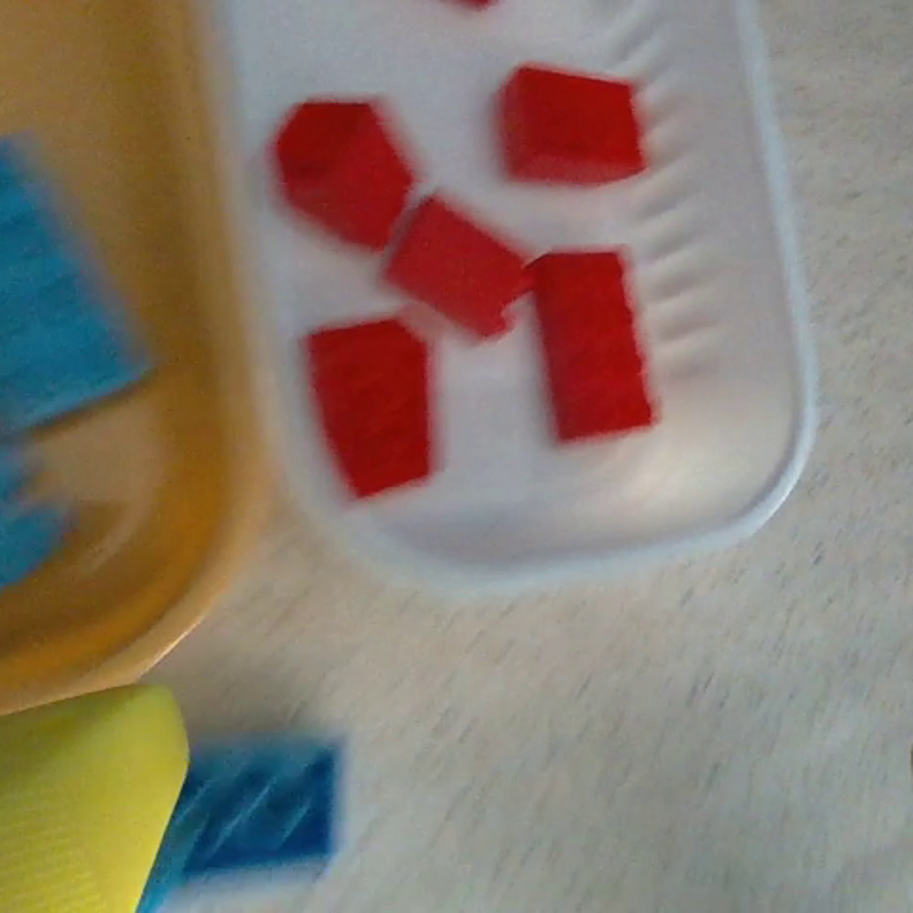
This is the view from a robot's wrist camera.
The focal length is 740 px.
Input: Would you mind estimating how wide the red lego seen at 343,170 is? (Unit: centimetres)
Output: 4.0 cm.
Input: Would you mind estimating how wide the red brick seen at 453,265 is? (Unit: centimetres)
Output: 3.9 cm.
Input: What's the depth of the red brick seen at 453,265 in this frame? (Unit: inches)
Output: 9.0 in.
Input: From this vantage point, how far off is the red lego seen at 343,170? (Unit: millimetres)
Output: 204 mm.
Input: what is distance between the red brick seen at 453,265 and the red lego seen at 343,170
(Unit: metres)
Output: 0.043 m.
